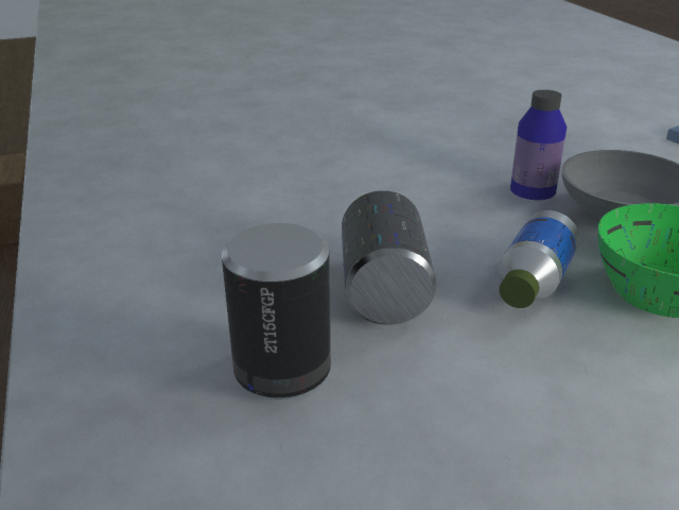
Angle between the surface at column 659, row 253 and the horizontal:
59 degrees
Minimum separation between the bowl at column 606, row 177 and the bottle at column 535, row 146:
6 mm
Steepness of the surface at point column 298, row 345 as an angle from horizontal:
90 degrees
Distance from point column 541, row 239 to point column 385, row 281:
146 mm
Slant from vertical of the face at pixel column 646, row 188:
49 degrees
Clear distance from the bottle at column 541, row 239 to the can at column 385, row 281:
55 mm
